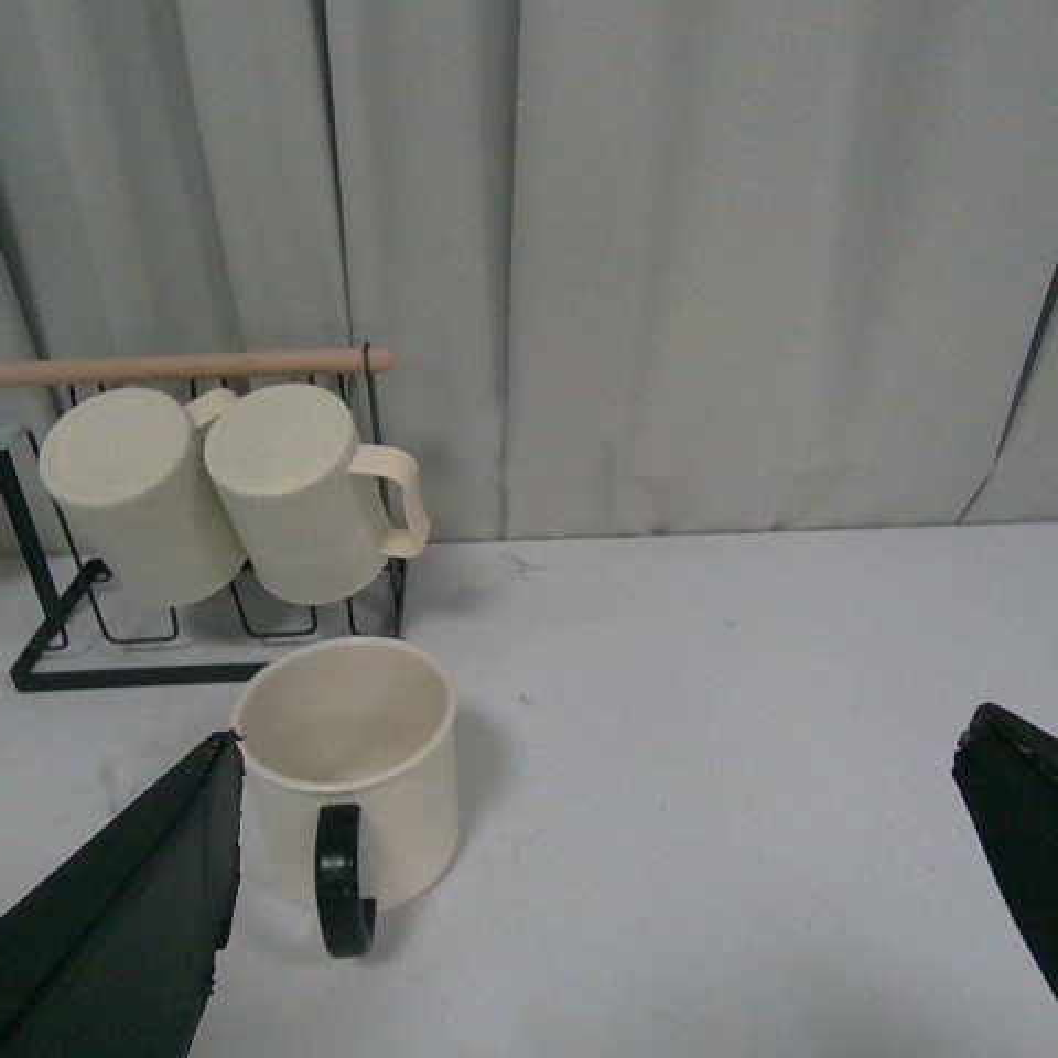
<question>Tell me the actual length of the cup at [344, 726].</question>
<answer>11.9 cm</answer>
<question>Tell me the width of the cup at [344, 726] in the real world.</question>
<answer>8.1 cm</answer>
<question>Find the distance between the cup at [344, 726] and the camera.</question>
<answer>43.6 cm</answer>
